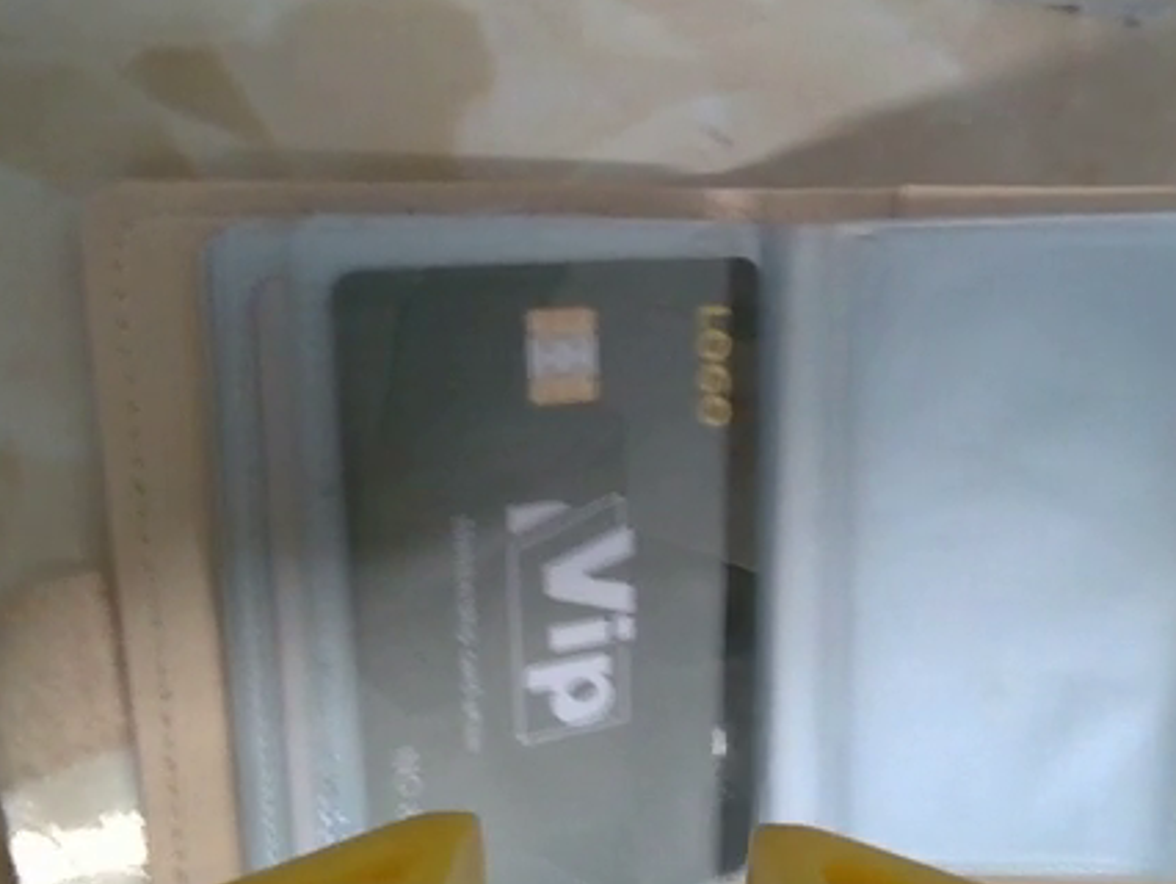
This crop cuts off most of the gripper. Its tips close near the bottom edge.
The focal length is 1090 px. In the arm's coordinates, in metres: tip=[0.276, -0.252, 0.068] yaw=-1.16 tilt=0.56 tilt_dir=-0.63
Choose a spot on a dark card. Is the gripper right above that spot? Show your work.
Dark card: at (531, 606)
Going straight down, the gripper lands at: (441, 696)
Error right in the image ≈ 0.012 m
Error up in the image ≈ 0.010 m
Image right, in the arm's axes = (cos(yaw), sin(yaw)) = (cos(-1.16), sin(-1.16)) = (0.399, -0.917)
Image up, in the arm's axes = (-sin(yaw), cos(yaw)) = (0.917, 0.399)
Move = error right × image right + error up × image up = 0.012 × (0.399, -0.917) + 0.010 × (0.917, 0.399) = (0.014, -0.007) m
Target = tip + move = (0.276, -0.252) + (0.014, -0.007) = (0.290, -0.259) m
Length of the move = √(0.014² + (-0.007)²) = 0.016 m
Lined up (within 0.02 m)? 0.016 < 0.02, so yes
